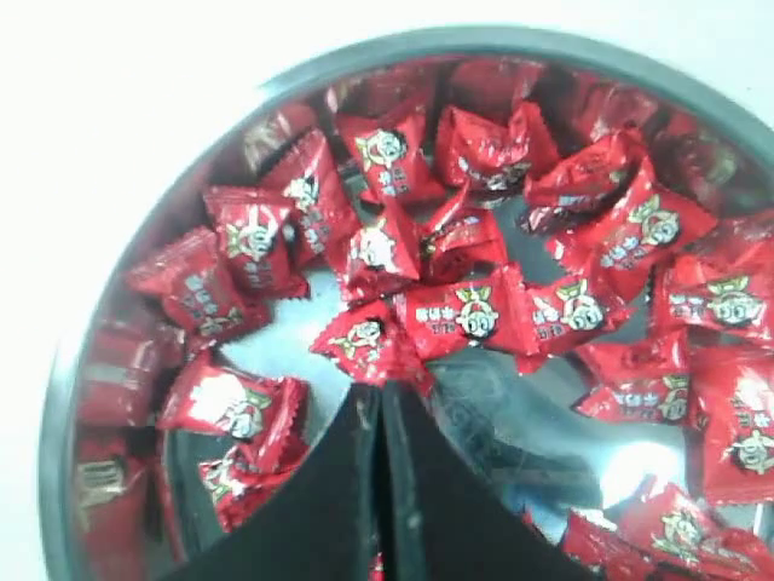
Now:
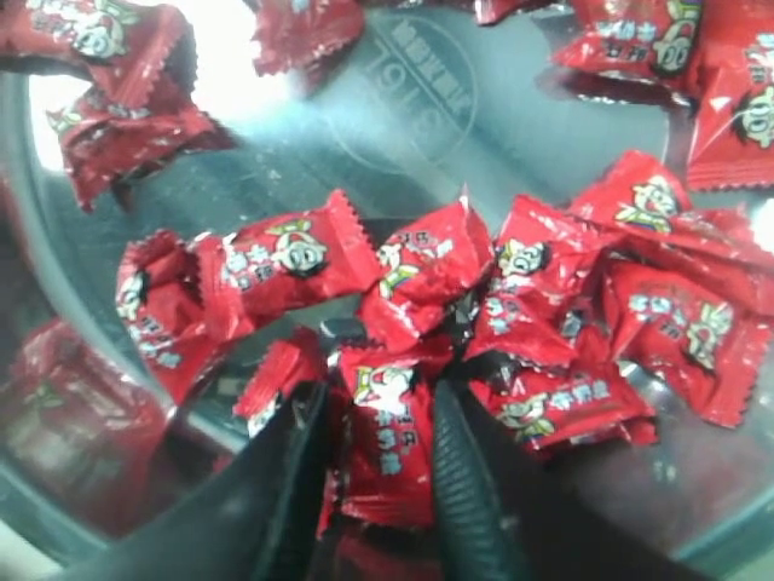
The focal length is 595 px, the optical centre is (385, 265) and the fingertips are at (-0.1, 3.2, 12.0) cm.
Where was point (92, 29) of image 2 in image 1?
[239, 415]
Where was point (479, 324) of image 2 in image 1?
out of view
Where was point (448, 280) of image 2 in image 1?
out of view
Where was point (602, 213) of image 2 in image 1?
[641, 540]
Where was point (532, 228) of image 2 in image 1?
[588, 544]
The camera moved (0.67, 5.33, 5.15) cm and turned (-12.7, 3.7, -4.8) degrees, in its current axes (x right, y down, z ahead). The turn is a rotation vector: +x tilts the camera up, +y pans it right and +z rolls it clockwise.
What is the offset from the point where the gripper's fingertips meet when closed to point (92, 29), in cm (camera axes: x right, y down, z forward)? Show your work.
In image 1: (239, 415)
Lens distortion: small
With the camera's turn undone = (239, 415) rotated by (12.7, -3.7, 4.8) degrees = (196, 268)
Shift in y = 268 - 29 = 239 px
Pixels from centre = 268 - 265 = 3 px
Depth = (focal length * move down - pixels from centre * move ahead) / shift = (595 * 5.33 - 3 * 5.15) / 239 = (3171.35 - 15.45) / 239 = 3155.9 / 239 = 13.2 cm
Right of the camera = (x - centre x) * depth / focal length = (92 - 385) * 13.2 / 595 = -6.5 cm
Down from the camera = (y - centre y) * depth / focal length = (29 - 265) * 13.2 / 595 = -5.2 cm
From the fingertips = (right, down, depth) - fingertips = (-6.5, -5.2, 13.2) - (-0.1, 3.2, 12.0) = (-6.4, -8.4, 1.2) cm
Would the fingertips close on that exact spot? no
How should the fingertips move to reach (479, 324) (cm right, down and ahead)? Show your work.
In image 1: out of view, so can't triangulate
Estimated depth ~ 13.8 cm
Right of the camera = (x - centre x) * depth / focal length = (479 - 385) * 13.8 / 595 = 2.2 cm
Down from the camera = (y - centre y) * depth / focal length = (324 - 265) * 13.8 / 595 = 1.4 cm
From the fingertips = (right, down, depth) - fingertips = (2.2, 1.4, 13.8) - (-0.1, 3.2, 12.0) = (2.3, -1.8, 1.8) cm
Would the fingertips close on that exact spot? no
